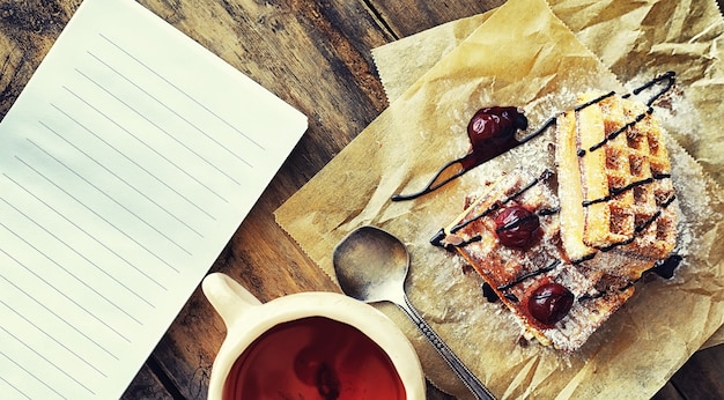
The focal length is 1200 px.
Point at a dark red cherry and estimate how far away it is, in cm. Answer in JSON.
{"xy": [494, 125], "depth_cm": 57.2}
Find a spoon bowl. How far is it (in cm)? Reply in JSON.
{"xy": [371, 265], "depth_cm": 58.0}
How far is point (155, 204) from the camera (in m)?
0.580
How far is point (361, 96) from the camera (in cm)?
58.8
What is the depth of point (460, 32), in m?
0.579
